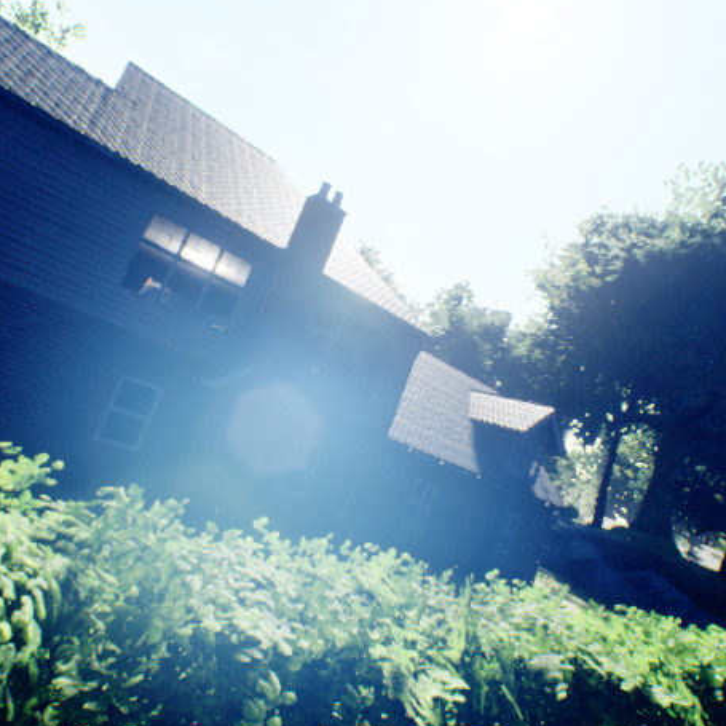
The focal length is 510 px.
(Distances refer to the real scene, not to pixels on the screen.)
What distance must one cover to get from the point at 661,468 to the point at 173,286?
42.4m

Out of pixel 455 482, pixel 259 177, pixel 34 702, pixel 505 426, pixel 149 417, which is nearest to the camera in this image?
pixel 34 702

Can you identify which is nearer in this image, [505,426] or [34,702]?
[34,702]

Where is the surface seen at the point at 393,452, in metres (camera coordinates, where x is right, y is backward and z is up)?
(0.91, -16.57, -2.82)

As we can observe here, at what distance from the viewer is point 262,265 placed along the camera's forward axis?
13128 mm

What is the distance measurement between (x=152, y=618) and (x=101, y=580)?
47 cm

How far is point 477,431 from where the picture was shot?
2143 cm

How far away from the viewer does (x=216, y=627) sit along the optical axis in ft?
8.83

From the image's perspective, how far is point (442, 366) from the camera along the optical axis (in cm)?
2405

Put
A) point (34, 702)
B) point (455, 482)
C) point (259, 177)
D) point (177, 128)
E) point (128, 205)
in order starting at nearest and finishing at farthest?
1. point (34, 702)
2. point (128, 205)
3. point (177, 128)
4. point (259, 177)
5. point (455, 482)

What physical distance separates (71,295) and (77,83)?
540cm

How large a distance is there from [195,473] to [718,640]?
11.8 meters

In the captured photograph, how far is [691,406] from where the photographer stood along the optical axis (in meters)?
43.3

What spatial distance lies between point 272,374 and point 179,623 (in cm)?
1052

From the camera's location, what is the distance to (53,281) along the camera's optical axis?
10343 millimetres

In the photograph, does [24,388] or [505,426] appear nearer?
[24,388]

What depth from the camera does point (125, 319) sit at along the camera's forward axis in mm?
11288

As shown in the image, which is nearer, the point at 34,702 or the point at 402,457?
the point at 34,702

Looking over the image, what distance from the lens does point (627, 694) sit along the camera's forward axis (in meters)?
5.78

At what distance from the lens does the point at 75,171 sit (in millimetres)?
10324

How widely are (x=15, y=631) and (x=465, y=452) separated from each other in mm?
17766

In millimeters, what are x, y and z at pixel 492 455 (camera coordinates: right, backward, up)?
(5010, -20715, -3595)

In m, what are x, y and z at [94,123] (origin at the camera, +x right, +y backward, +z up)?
(-5.99, -10.76, 5.34)
